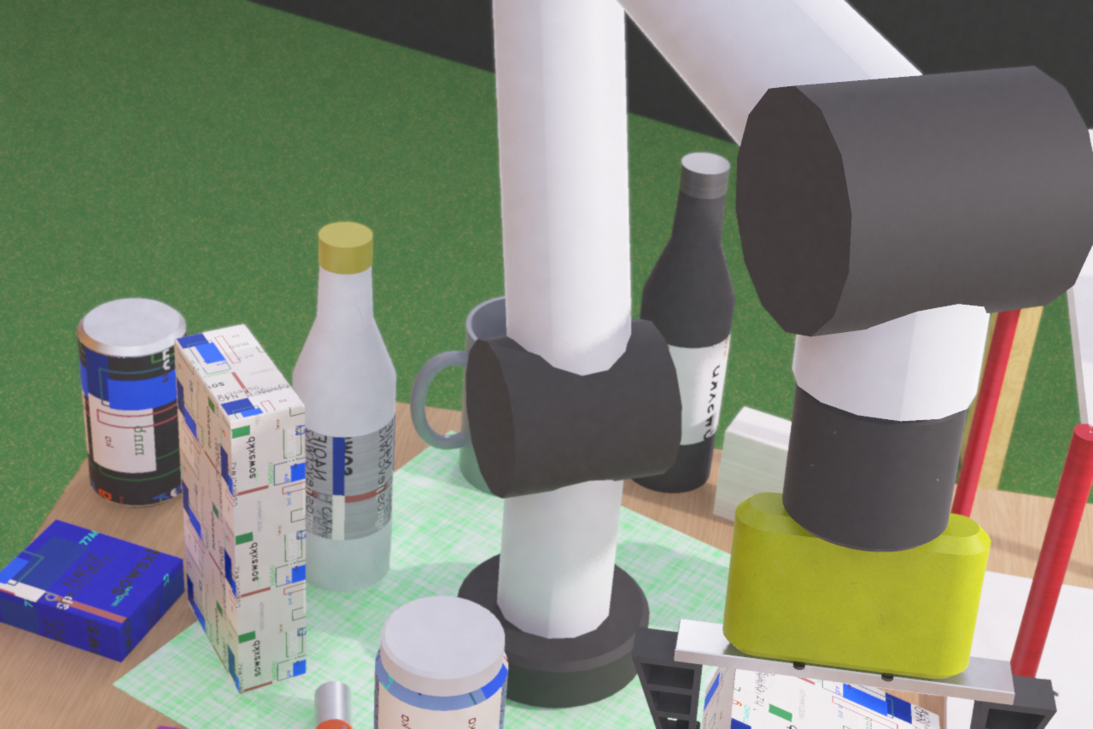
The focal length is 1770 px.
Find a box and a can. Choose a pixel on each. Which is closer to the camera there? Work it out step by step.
Box: at (243, 505), depth ≈ 93.1 cm
Can: at (131, 400), depth ≈ 109.0 cm
Compare the depths: 93.1 < 109.0
Answer: box
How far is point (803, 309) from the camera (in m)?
0.60
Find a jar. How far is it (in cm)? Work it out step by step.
Location: (441, 667)
Edges: (375, 662), (507, 662)
Size in pixels = 507 - 375 = 132 px
Physical size ≈ 6.5 cm
Distance from the camera = focal length * physical size / size in pixels = 1770 * 6.5 / 132 = 87.2 cm
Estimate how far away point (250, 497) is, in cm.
93.0
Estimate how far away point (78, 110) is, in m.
3.71
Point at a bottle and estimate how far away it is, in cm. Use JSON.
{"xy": [693, 315], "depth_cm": 111.8}
